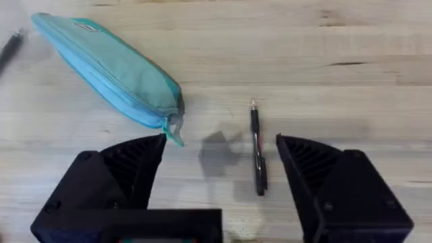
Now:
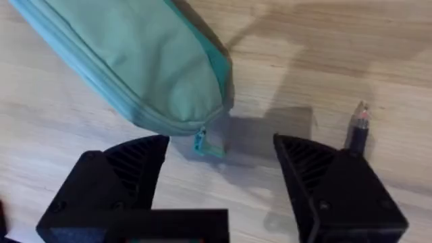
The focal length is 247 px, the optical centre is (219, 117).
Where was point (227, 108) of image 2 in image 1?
[181, 113]
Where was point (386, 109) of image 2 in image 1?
[264, 99]
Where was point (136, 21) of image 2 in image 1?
[129, 63]
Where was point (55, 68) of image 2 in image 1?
[67, 110]
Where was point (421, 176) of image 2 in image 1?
[294, 133]
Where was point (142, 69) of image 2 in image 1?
[133, 81]
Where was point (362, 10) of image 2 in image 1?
[239, 54]
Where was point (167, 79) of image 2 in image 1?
[145, 87]
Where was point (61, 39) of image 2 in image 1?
[94, 68]
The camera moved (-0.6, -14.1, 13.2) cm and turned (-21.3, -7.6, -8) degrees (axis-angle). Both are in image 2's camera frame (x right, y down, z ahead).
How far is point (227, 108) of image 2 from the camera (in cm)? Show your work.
Same point in image 1: (181, 113)
Lens distortion: small
Without the rotation = (181, 113) rotated by (21.3, 7.6, 8) degrees = (220, 13)
Parallax in y = 13 - 108 = -95 px
Pixels from centre = 13 - 117 = -104 px
Depth = (focal length · move down - pixels from centre · move ahead) / parallax = (247 · (-14.1) - (-104) · 13.2) / (-95) = (-3482.7 - (-1372.8)) / (-95) = -2109.9 / (-95) = 22.2 cm
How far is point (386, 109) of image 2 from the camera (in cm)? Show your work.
Same point in image 1: (264, 99)
Lens distortion: small
Without the rotation = (264, 99) rotated by (21.3, 7.6, 8) degrees = (315, 7)
Parallax in y = 7 - 109 = -102 px
Pixels from centre = 7 - 117 = -110 px
Depth = (focal length · move down - pixels from centre · move ahead) / parallax = (247 · (-14.1) - (-110) · 13.2) / (-102) = (-3482.7 - (-1452)) / (-102) = -2030.7 / (-102) = 19.9 cm
